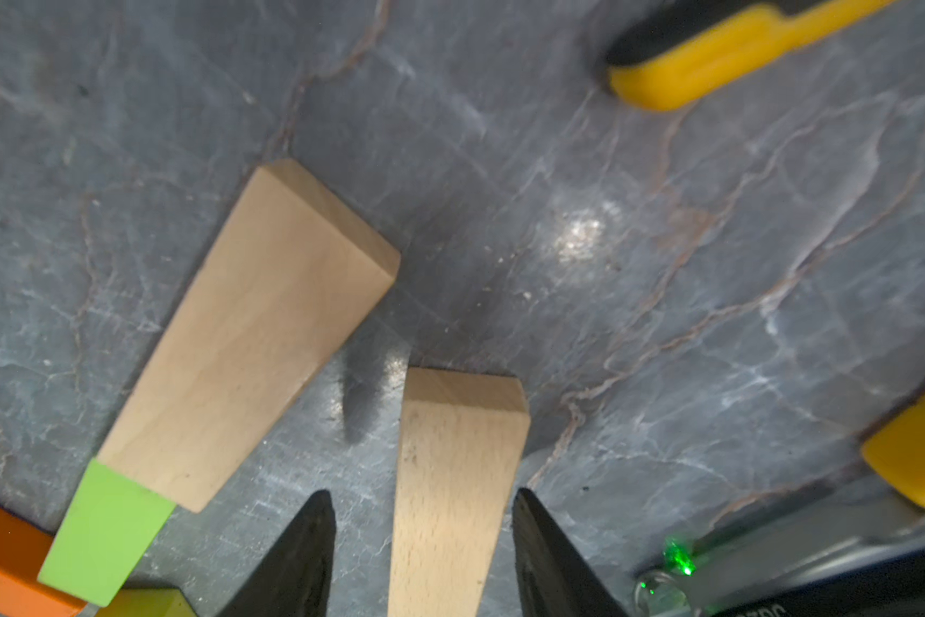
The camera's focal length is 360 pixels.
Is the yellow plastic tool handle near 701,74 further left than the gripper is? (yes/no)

no

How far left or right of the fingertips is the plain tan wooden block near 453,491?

right 0.7 centimetres

